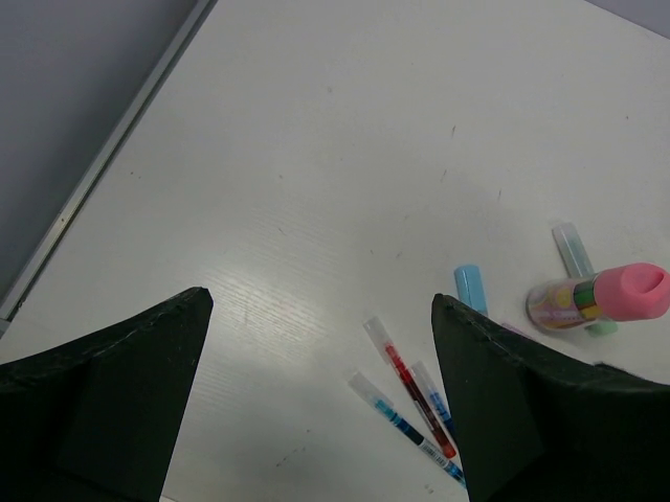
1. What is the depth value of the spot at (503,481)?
87 mm.
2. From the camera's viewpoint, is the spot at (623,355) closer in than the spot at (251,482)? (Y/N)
N.
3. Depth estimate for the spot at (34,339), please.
343 mm.
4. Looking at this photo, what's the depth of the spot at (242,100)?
422 mm.
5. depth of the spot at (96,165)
390 mm.
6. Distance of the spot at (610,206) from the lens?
450 mm.
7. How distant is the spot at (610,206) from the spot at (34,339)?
582 mm.
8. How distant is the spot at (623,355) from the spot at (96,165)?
551 mm.
